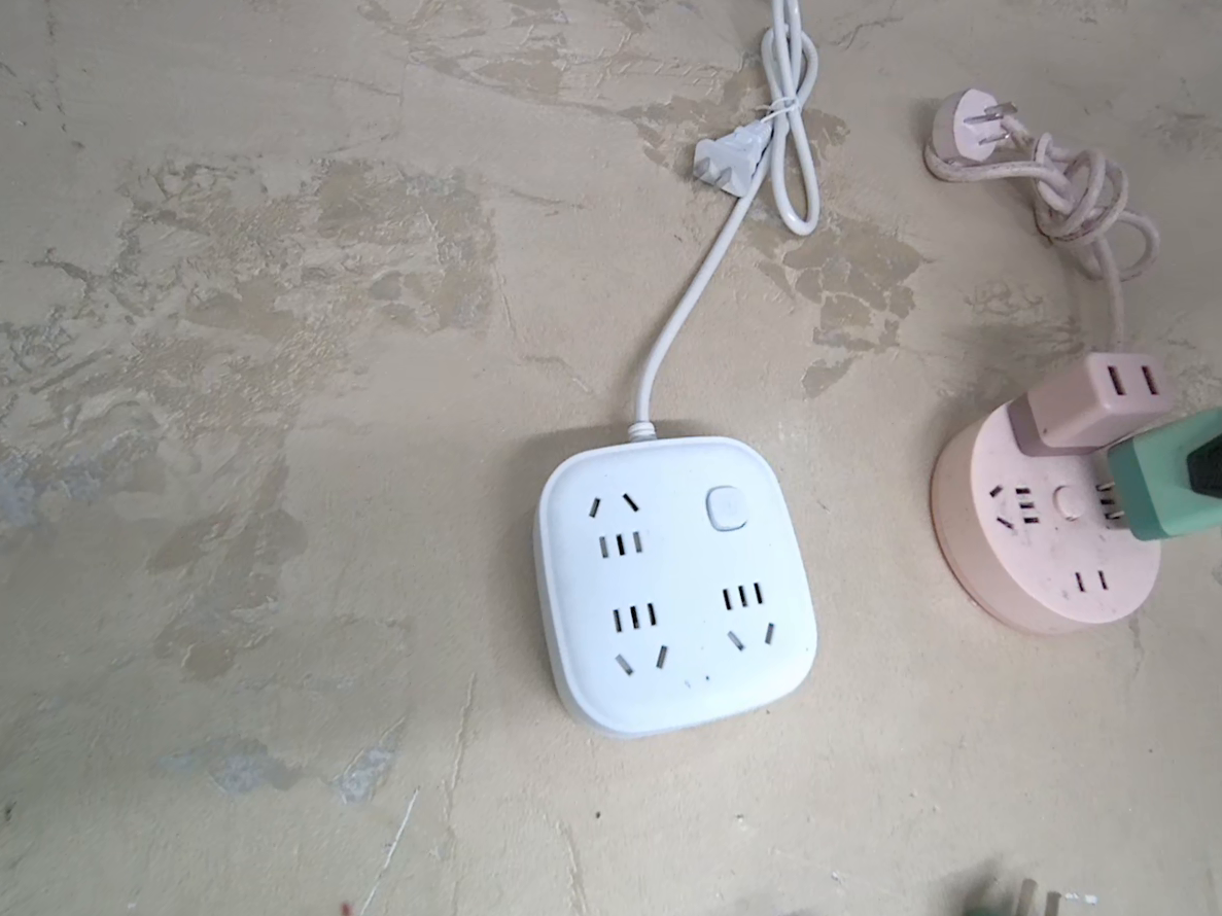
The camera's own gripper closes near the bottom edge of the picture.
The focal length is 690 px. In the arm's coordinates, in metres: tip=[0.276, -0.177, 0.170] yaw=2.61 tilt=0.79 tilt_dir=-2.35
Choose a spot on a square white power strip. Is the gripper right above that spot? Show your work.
Square white power strip: at (671, 565)
Going straight down, the gripper lands at: (543, 790)
Gap right in the image ≈ 0.040 m
Gap up in the image ≈ 0.071 m
Image right, in the arm's axes = (cos(yaw), sin(yaw)) = (cos(2.61), sin(2.61)) = (-0.862, 0.507)
Image up, in the arm's axes = (-sin(yaw), cos(yaw)) = (-0.507, -0.862)
Move = gap right × image right + gap up × image up = 0.040 × (-0.862, 0.507) + 0.071 × (-0.507, -0.862) = (-0.070, -0.041) m
Target = tip + move = (0.276, -0.177) + (-0.070, -0.041) = (0.206, -0.218) m
Length of the move = √((-0.070)² + (-0.041)²) = 0.081 m
Lined up (within 0.02 m)? 0.081 ≥ 0.02, so no
